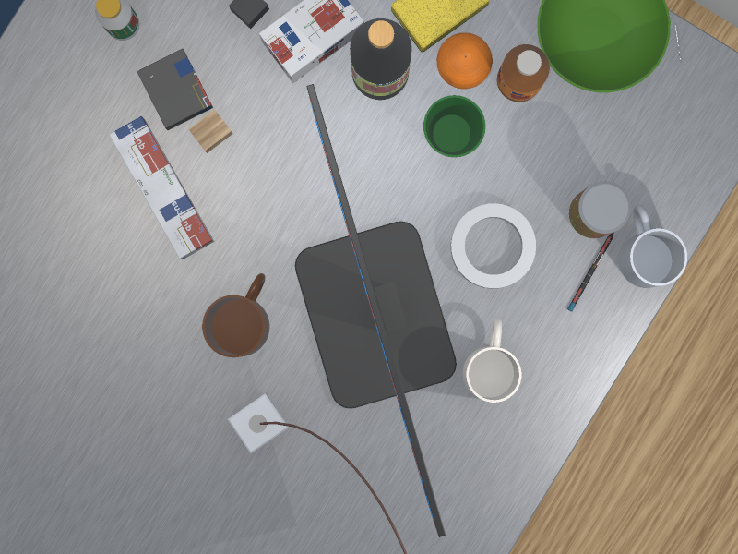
Any idea how far the mug near (493, 370) is from the bowl near (603, 41) in m? Roughly is fine. Format: JSON

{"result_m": 0.5}

Tell me the distance from the viewpoint to the bottle near (117, 18). (Unit: m) Roughly is fine. Format: JSON

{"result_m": 2.3}

How far does the block near (210, 131) lie from the point of view of this shot in m? Roughly is fine. Format: JSON

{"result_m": 2.4}

What's the camera's distance to the mug near (493, 370) in m? Roughly is fine. Format: JSON

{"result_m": 2.4}

Depth estimate for the bowl near (603, 41), please. (Unit: m) Roughly is fine. Format: JSON

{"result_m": 2.4}

In terms of distance to the camera, which is greater: the surface at (360, 348) or the surface at (703, 449)? Format: JSON

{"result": "surface at (703, 449)"}

